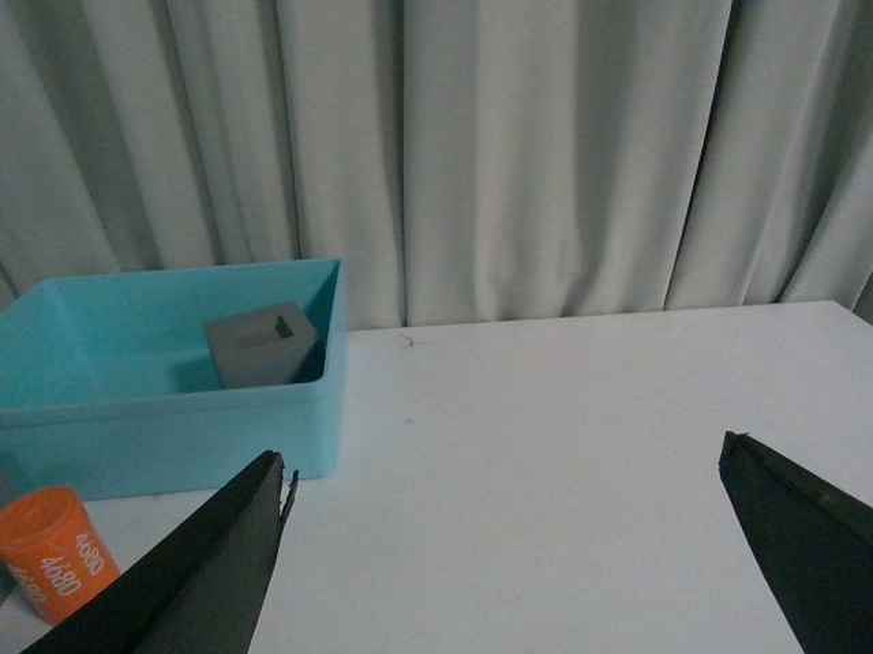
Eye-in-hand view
If a cord tied at the lens exactly reached the square-recess gray cube at (265,346), would it be too short for the orange cylinder at (52,551)?
=> no
Moving the square-recess gray cube at (265,346) the greatest distance sideways to touch a side border, which border, left or right, would it touch?
=> right
Is this statement false or true: the orange cylinder at (52,551) is not to the left of the square-recess gray cube at (265,346)?
=> false
Does the orange cylinder at (52,551) lie within pixel columns 0 to width / 2?
=> yes
Towing the orange cylinder at (52,551) and the square-recess gray cube at (265,346) away from the lens together, is the square-recess gray cube at (265,346) the trailing one?
=> no
